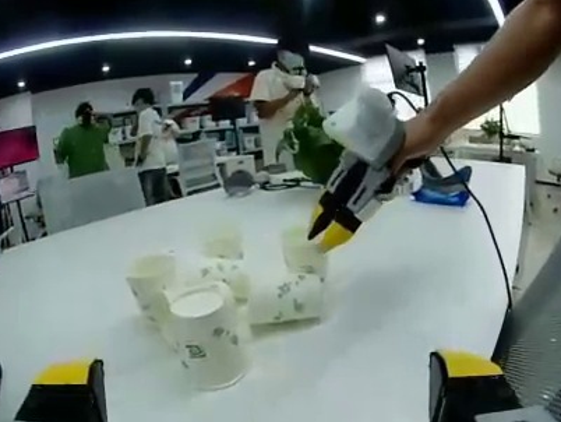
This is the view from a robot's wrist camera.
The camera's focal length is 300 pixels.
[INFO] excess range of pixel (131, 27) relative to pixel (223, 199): 194cm.
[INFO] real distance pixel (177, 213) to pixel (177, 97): 515cm.
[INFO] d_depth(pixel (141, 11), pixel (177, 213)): 179cm.
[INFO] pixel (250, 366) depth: 28cm.
